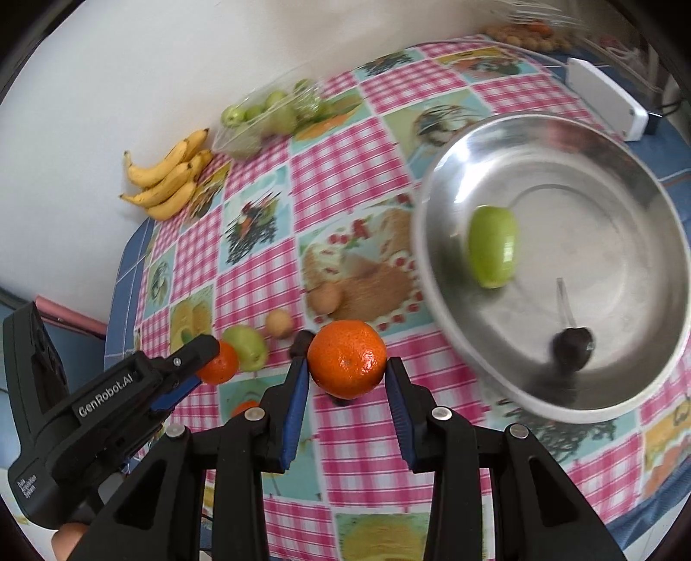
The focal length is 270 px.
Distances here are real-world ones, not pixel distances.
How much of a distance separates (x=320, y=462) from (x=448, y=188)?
0.760 feet

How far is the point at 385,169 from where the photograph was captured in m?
0.232

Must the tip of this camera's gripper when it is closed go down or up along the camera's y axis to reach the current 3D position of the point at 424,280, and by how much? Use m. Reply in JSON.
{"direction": "up", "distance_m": 0.046}

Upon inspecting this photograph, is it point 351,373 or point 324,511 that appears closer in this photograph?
point 351,373

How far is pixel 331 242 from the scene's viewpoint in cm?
23.3

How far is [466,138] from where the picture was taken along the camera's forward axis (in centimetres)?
16.5

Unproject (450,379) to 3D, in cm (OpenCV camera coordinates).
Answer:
(6.9, 5.4, 15.8)

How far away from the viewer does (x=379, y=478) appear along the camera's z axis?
15.5 centimetres

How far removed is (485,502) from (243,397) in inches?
8.89

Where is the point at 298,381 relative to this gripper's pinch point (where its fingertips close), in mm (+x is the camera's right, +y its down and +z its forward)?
(-19, -4, -32)

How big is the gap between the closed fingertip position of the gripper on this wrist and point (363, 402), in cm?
6.6

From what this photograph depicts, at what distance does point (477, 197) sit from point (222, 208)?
1.085 feet

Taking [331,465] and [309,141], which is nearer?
[331,465]

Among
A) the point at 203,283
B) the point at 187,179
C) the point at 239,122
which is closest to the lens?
the point at 203,283

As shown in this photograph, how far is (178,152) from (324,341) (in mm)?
489

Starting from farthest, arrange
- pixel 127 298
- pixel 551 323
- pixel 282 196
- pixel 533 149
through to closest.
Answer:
pixel 127 298 > pixel 282 196 > pixel 533 149 > pixel 551 323

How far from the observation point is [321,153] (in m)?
0.278

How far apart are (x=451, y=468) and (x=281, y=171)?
34.0 centimetres

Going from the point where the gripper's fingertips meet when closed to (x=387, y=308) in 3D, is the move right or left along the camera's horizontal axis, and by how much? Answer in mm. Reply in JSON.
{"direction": "right", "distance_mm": 31}

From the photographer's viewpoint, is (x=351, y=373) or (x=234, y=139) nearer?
(x=351, y=373)

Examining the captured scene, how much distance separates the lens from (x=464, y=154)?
0.171 metres

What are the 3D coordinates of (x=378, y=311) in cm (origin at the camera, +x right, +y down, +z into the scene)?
(2.5, 1.1, 19.6)

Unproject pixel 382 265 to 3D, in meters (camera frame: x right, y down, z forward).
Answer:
(0.030, -0.024, 0.205)

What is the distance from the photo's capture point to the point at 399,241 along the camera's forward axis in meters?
0.204

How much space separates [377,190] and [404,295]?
0.104 m

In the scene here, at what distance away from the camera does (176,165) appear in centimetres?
38.2

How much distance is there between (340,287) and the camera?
21.7 cm
